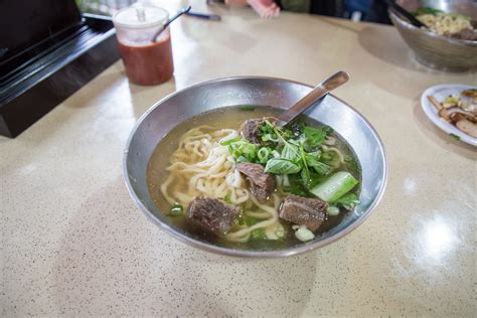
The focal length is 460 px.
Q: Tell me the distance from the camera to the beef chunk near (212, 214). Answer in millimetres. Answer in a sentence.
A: Looking through the camera, the beef chunk near (212, 214) is about 394 millimetres away.
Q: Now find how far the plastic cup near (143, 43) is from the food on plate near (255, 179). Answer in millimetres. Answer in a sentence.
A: Going straight from the food on plate near (255, 179) to the plastic cup near (143, 43) covers 251 millimetres.
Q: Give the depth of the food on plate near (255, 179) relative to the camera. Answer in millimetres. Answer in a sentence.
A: Measured from the camera, the food on plate near (255, 179) is 429 millimetres away.
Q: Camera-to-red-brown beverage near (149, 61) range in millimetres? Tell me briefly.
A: The depth of the red-brown beverage near (149, 61) is 580 millimetres.
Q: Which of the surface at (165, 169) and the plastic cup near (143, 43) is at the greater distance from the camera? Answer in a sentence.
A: From the camera's viewpoint, the farther of the surface at (165, 169) and the plastic cup near (143, 43) is the plastic cup near (143, 43).
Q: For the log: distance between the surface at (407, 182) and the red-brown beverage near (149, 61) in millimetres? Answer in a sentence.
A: The segment joining the surface at (407, 182) and the red-brown beverage near (149, 61) has a length of 340 millimetres.
